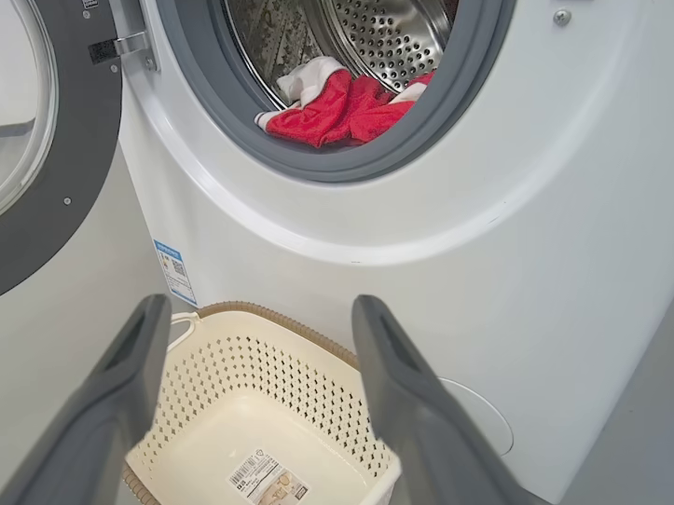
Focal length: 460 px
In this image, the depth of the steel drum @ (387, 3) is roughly 61 cm.
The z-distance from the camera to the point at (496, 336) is 39 cm.
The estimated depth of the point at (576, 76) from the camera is 28 cm.
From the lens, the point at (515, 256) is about 34 cm away.
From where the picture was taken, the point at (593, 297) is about 33 cm away.
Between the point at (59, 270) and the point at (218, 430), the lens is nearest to the point at (218, 430).
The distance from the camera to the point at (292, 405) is 56 cm.
